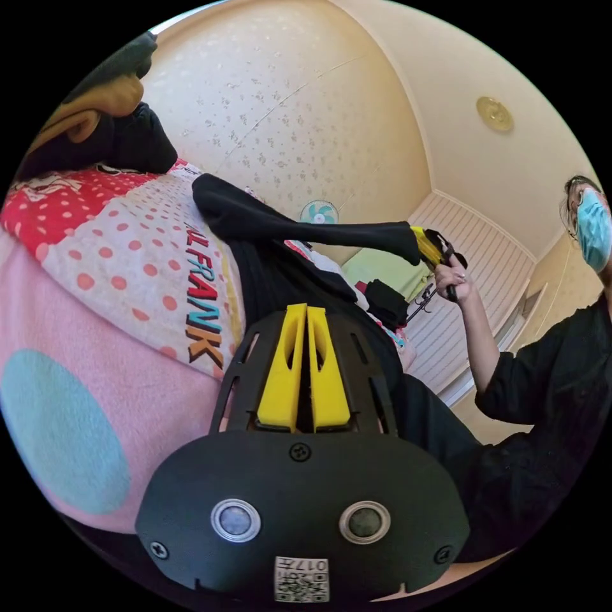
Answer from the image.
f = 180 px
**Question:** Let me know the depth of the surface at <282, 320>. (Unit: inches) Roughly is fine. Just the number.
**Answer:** 4

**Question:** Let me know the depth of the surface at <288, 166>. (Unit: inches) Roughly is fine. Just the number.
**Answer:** 53

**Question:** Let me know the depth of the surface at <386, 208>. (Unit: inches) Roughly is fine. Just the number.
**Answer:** 90

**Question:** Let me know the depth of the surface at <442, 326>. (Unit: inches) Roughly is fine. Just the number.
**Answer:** 82

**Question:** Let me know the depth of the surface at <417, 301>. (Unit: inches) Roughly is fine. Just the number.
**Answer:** 90

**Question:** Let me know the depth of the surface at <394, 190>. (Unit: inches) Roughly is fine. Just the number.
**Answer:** 82

